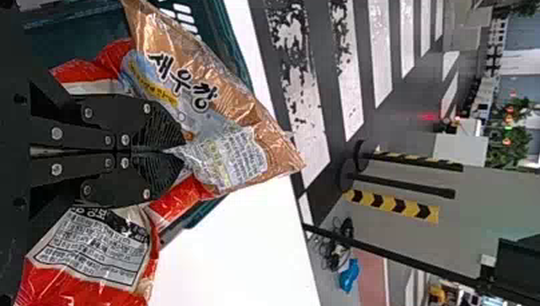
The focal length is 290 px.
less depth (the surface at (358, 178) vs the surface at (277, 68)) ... the surface at (277, 68)
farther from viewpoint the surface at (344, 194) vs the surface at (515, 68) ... the surface at (515, 68)
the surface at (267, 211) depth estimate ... 0.61 meters
